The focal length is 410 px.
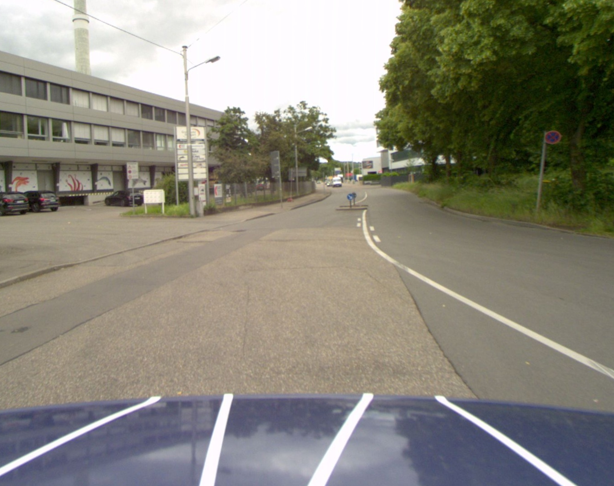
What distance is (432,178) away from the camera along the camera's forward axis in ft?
152

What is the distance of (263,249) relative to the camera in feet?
36.2

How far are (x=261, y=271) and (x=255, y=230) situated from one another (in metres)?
8.53

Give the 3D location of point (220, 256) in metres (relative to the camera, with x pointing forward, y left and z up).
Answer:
(9.93, 2.16, -0.34)

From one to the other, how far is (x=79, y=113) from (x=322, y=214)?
83.9ft

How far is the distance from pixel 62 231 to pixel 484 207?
1849 cm

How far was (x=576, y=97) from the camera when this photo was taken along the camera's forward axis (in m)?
14.6

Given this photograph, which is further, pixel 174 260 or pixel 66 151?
pixel 66 151

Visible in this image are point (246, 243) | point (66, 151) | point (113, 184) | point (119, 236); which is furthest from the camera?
point (113, 184)

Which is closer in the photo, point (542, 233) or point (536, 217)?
point (542, 233)

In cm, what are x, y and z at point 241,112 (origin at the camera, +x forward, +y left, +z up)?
(3471, 585, 1129)

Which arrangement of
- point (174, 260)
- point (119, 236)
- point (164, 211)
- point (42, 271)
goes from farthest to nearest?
1. point (164, 211)
2. point (119, 236)
3. point (174, 260)
4. point (42, 271)

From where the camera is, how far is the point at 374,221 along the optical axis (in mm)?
19388

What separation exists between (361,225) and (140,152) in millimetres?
33719

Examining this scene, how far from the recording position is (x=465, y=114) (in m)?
24.6

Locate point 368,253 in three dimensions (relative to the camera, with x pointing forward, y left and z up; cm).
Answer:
(1003, -128, -20)

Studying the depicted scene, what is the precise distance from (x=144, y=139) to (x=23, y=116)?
1503 cm

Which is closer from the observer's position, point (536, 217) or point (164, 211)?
point (536, 217)

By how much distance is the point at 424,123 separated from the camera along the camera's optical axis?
29.6m

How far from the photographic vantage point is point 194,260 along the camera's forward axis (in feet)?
31.2

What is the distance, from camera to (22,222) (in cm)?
2106

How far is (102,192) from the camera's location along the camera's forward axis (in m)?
40.2

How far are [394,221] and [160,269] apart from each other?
12.5m
